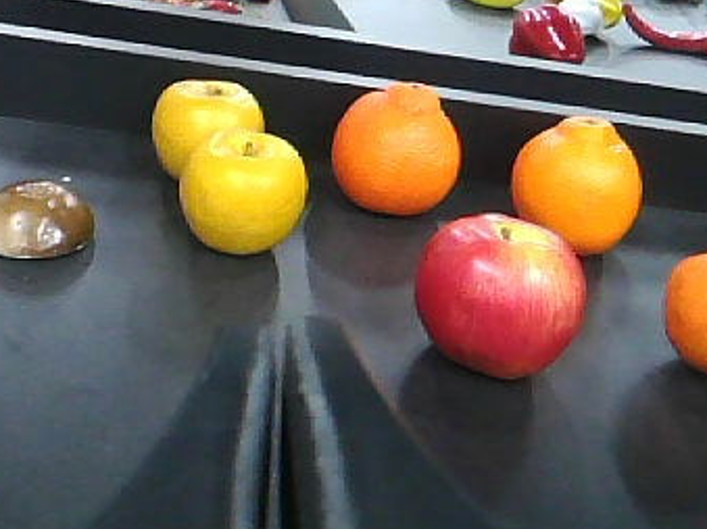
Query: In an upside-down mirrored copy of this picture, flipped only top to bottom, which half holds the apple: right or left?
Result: right
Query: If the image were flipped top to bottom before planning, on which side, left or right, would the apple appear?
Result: right
